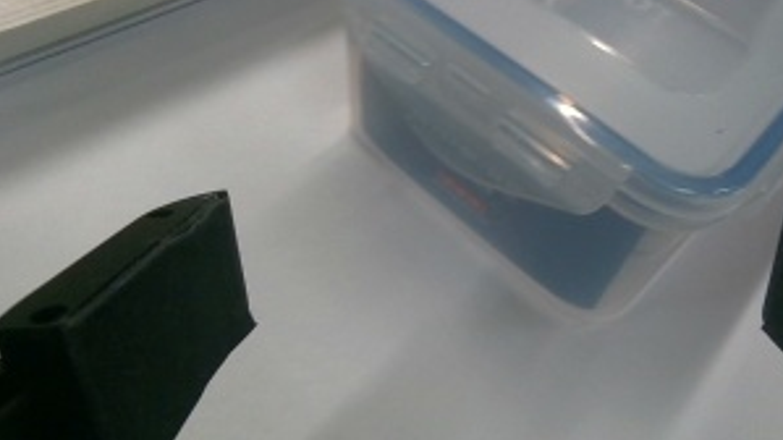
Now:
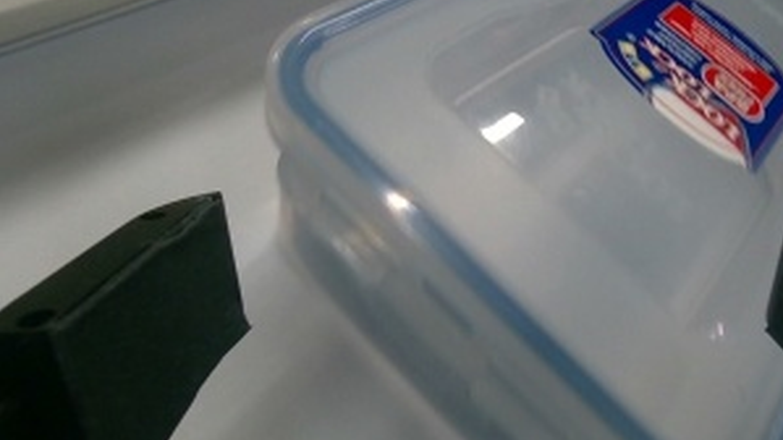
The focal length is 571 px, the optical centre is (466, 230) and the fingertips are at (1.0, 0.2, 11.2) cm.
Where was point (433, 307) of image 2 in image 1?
[460, 88]
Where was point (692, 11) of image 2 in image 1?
out of view
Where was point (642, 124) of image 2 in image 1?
out of view
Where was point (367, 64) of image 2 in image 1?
out of view
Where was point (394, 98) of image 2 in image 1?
out of view
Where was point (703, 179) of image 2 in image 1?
out of view
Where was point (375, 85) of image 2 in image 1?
out of view
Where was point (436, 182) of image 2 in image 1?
[461, 3]
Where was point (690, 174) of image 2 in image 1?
out of view
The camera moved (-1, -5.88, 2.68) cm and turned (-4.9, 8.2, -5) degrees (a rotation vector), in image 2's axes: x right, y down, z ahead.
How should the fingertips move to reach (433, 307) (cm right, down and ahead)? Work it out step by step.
Same point in image 1: (460, 88)
Lens distortion: small
Corrected for the turn = (460, 88) rotated by (4.9, -8.2, 5) degrees = (392, 29)
Shift in y = 29 - 307 = -278 px
Pixels from centre = 29 - 230 = -201 px
Depth = (focal length * move down - pixels from centre * move ahead) / shift = (571 * (-5.88) - (-201) * 2.68) / (-278) = (-3357.48 - (-538.68)) / (-278) = -2818.8 / (-278) = 10.1 cm
Right of the camera = (x - centre x) * depth / focal length = (433 - 466) * 10.1 / 571 = -0.6 cm
Down from the camera = (y - centre y) * depth / focal length = (307 - 230) * 10.1 / 571 = 1.4 cm
Offset = (right, down, depth) - fingertips = (-0.6, 1.4, 10.1) - (1.0, 0.2, 11.2) = (-1.6, 1.2, -1.1) cm
Between the fingers? yes
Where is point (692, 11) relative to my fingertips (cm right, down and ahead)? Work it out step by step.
Same point in image 1: out of view, so can't triangulate
Depth by eye ≈ 15.8 cm
Right of the camera = (x - centre x) * depth / focal length = (692 - 466) * 15.8 / 571 = 6.3 cm
Down from the camera = (y - centre y) * depth / focal length = (11 - 230) * 15.8 / 571 = -6.1 cm
Offset = (right, down, depth) - fingertips = (6.3, -6.1, 15.8) - (1.0, 0.2, 11.2) = (5.3, -6.3, 4.6) cm
Between the fingers? no
